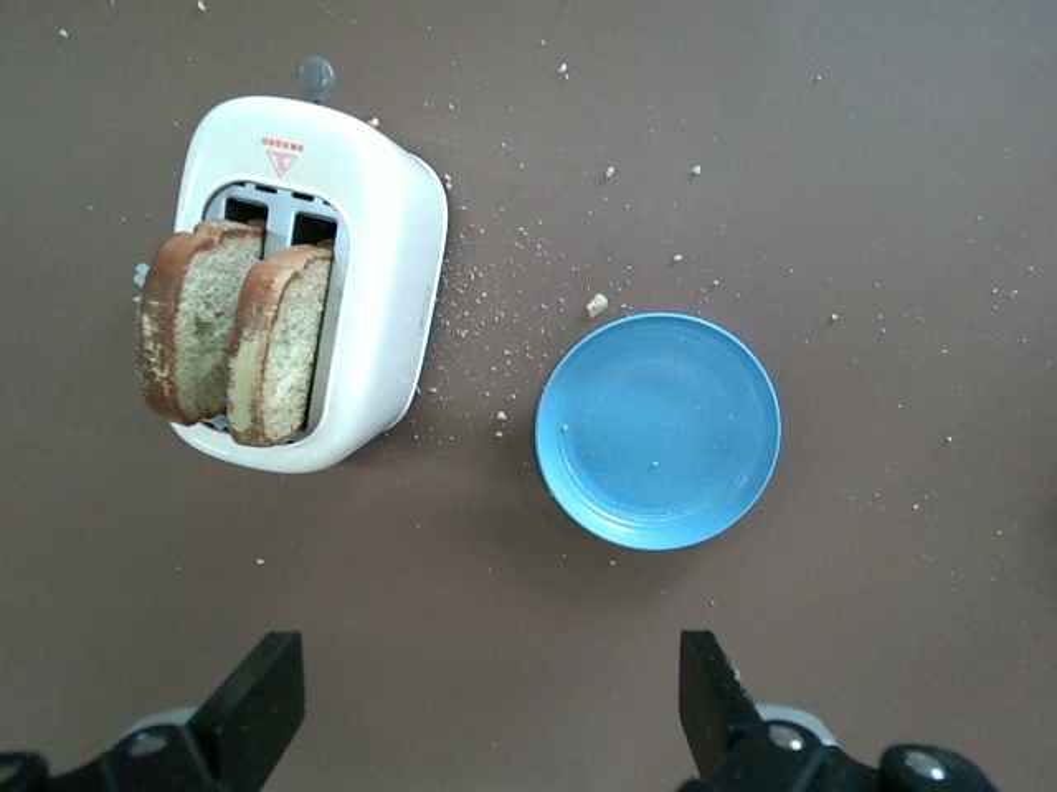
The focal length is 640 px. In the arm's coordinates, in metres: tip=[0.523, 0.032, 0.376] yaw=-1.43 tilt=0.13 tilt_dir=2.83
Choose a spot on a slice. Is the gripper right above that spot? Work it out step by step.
Slice: at (200, 268)
Spot straight below the gripper: (547, 388)
Error right in the picture ~ -0.165 m
Error up in the picture ~ 0.097 m
Picture right, in the arm's axes = (cos(yaw), sin(yaw)) = (cos(-1.43), sin(-1.43)) = (0.140, -0.990)
Picture up, in the arm's axes = (-sin(yaw), cos(yaw)) = (0.990, 0.140)
Move = error right * picture right + error up * picture up = -0.165 * (0.140, -0.990) + 0.097 * (0.990, 0.140) = (0.073, 0.177) m
Goal = tip + move = (0.523, 0.032) + (0.073, 0.177) = (0.596, 0.209) m
Distance to move = sqrt(0.073**2 + 0.177**2) = 0.191 m
Lined up (within 0.02 m)? 0.191 >= 0.02, so no
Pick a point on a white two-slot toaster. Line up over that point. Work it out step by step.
White two-slot toaster: at (288, 164)
Spot straight below the gripper: (547, 388)
Error right in the picture ~ -0.138 m
Error up in the picture ~ 0.154 m
Picture right, in the arm's axes = (cos(yaw), sin(yaw)) = (cos(-1.43), sin(-1.43)) = (0.140, -0.990)
Picture up, in the arm's axes = (-sin(yaw), cos(yaw)) = (0.990, 0.140)
Move = error right * picture right + error up * picture up = -0.138 * (0.140, -0.990) + 0.154 * (0.990, 0.140) = (0.133, 0.158) m
Goal = tip + move = (0.523, 0.032) + (0.133, 0.158) = (0.656, 0.190) m
Distance to move = sqrt(0.133**2 + 0.158**2) = 0.207 m
Already lined up (within 0.02 m)? 0.207 >= 0.02, so no
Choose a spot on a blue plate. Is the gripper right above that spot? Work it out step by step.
Blue plate: at (658, 419)
Spot straight below the gripper: (547, 388)
Error right in the picture ~ 0.091 m
Error up in the picture ~ -0.031 m
Picture right, in the arm's axes = (cos(yaw), sin(yaw)) = (cos(-1.43), sin(-1.43)) = (0.140, -0.990)
Picture up, in the arm's axes = (-sin(yaw), cos(yaw)) = (0.990, 0.140)
Move = error right * picture right + error up * picture up = 0.091 * (0.140, -0.990) + (-0.031) * (0.990, 0.140) = (-0.018, -0.094) m
Goal = tip + move = (0.523, 0.032) + (-0.018, -0.094) = (0.505, -0.062) m
Distance to move = sqrt((-0.018)**2 + (-0.094)**2) = 0.096 m
Lined up (within 0.02 m)? 0.096 >= 0.02, so no
